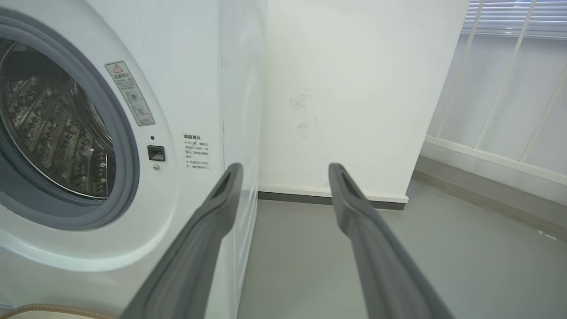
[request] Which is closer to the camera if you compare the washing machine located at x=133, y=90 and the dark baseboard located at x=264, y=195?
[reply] washing machine
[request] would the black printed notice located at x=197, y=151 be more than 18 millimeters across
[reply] Yes.
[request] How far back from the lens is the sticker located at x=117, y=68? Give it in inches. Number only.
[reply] 10.3
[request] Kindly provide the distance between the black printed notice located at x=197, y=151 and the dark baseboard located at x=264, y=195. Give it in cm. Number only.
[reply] 77.9
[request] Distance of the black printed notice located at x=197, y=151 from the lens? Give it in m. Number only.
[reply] 0.285
